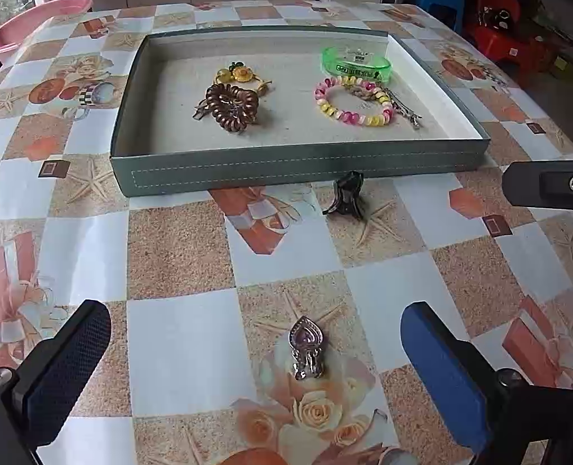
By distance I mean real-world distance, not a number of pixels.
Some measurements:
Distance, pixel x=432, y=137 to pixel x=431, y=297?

About 160 millimetres, straight-line.

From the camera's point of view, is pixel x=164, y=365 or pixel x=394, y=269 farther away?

Pixel x=394, y=269, I'd say.

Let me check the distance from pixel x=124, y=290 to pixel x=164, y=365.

Around 51 millimetres, point to point.

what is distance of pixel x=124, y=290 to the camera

Roughly 182 millimetres.

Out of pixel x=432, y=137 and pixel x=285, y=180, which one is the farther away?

Pixel x=432, y=137 is more distant.

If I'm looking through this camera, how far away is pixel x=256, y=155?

The depth is 213 millimetres.

